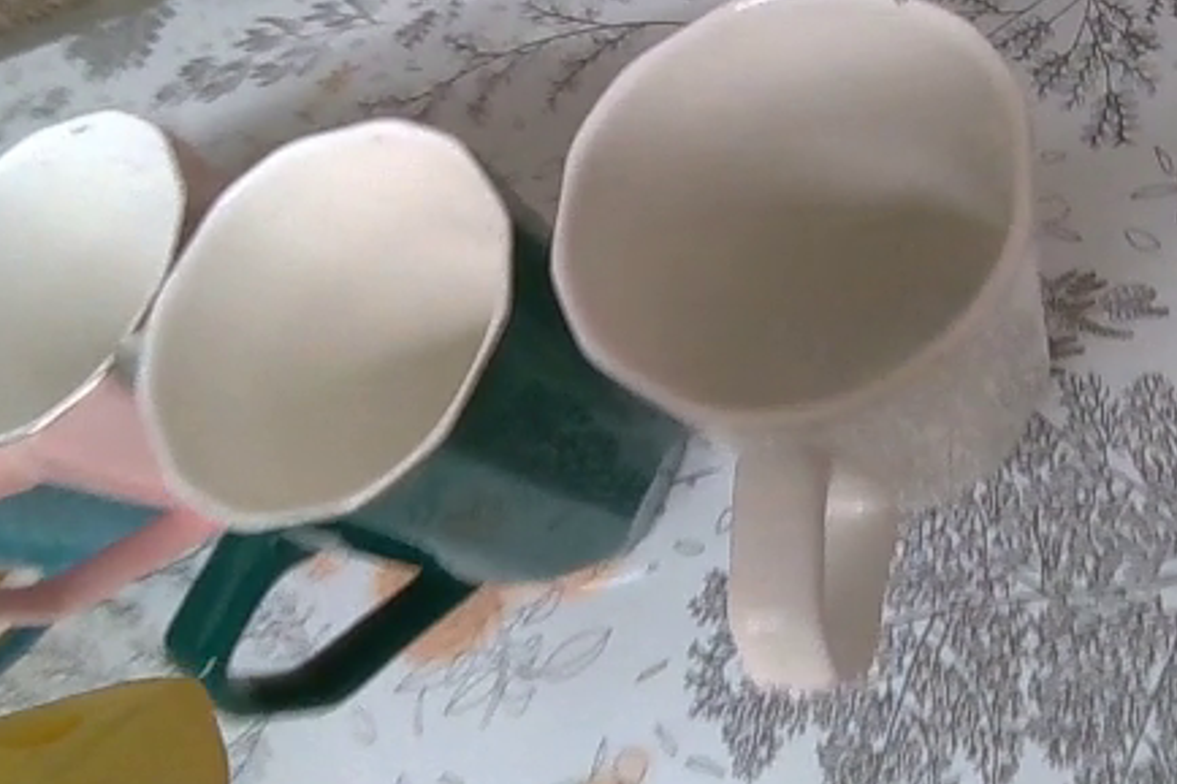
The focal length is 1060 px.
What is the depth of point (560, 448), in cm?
21.1
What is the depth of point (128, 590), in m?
0.332
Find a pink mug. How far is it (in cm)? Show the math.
Pixel: (50, 259)
Edges: (49, 129), (53, 620)
Apparent size = sqrt((53 - 49)^2 + (620 - 129)^2) = 491 px
Physical size: about 11.9 cm
Distance from the camera = focal length * physical size / apparent size = 1060 * 11.9 / 491 = 25.7 cm
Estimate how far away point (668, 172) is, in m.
0.205
